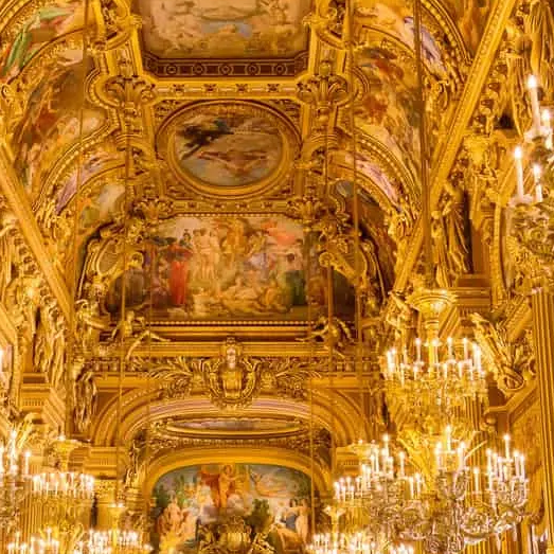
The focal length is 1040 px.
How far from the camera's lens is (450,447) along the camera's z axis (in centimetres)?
896

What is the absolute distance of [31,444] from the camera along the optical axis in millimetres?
18703

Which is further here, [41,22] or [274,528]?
[274,528]

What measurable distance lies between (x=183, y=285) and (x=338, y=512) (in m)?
12.0

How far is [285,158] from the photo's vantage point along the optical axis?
22.5m

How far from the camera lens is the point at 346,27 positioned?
1764 centimetres

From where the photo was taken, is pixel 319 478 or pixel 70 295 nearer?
pixel 70 295

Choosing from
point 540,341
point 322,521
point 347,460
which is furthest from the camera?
point 322,521

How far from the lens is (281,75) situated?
64.5 feet

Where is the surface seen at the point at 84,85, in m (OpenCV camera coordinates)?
(-2.90, -2.86, 15.76)

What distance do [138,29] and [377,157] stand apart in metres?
5.59

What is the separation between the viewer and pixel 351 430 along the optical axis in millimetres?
26029

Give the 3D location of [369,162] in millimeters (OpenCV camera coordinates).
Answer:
(1916, -2367, 22091)

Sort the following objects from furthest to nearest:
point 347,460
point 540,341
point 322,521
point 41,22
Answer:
point 322,521 > point 347,460 > point 41,22 > point 540,341

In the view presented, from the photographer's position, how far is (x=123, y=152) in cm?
2180

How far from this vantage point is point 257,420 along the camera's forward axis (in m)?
31.9

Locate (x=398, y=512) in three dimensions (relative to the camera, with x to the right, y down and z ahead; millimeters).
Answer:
(1105, 2129, 9280)

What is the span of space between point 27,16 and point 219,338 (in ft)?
37.6

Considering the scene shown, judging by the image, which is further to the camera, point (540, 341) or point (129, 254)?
point (129, 254)

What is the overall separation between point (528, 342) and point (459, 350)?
197 cm

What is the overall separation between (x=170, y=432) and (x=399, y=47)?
724 inches

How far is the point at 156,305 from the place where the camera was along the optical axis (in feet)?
86.9

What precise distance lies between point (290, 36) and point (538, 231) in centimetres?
1458
